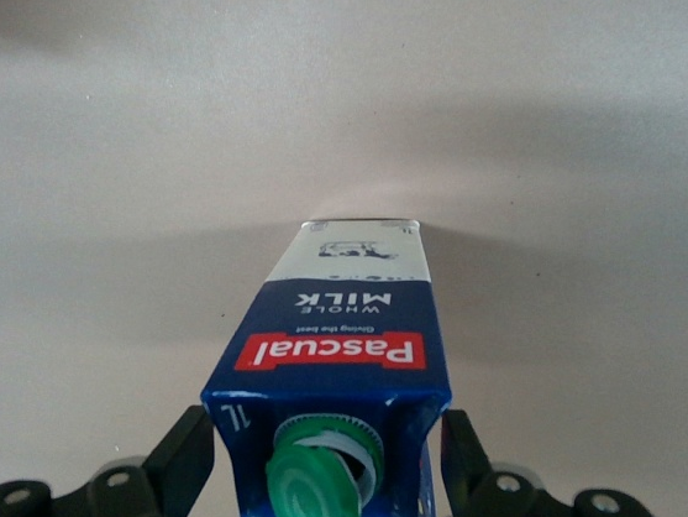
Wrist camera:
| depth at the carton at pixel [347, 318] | 0.168 m. |
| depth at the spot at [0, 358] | 0.364 m. |
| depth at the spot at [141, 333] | 0.348 m. |
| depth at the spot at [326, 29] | 0.273 m. |
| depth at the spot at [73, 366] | 0.362 m. |
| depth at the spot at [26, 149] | 0.311 m. |
